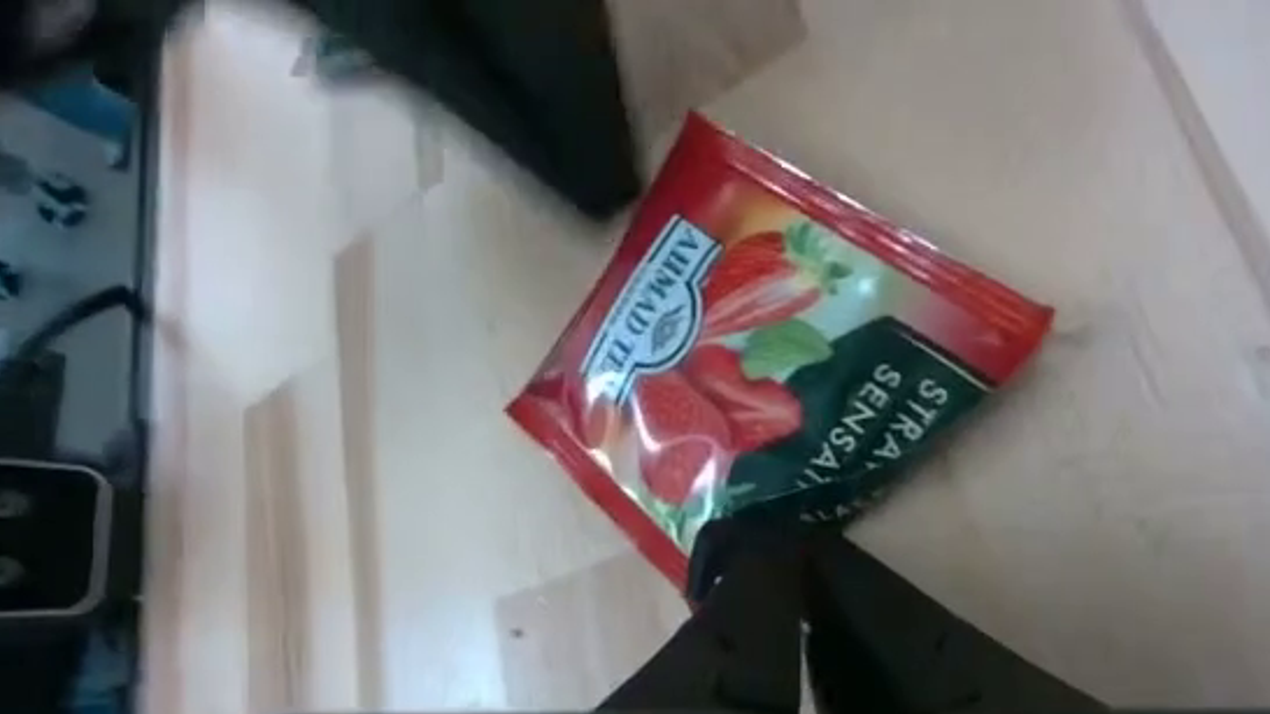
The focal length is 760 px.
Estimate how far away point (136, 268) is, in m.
0.258
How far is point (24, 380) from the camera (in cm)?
22.6
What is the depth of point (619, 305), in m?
0.128
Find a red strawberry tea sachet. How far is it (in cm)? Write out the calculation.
Position in the image: (785, 345)
Edges: (657, 563), (873, 216)
Apparent span = sqrt((873 - 657)^2 + (563 - 216)^2) = 409 px
Real span: about 6.1 cm
Distance from the camera = focal length * real span / apparent span = 760 * 6.1 / 409 = 11.3 cm
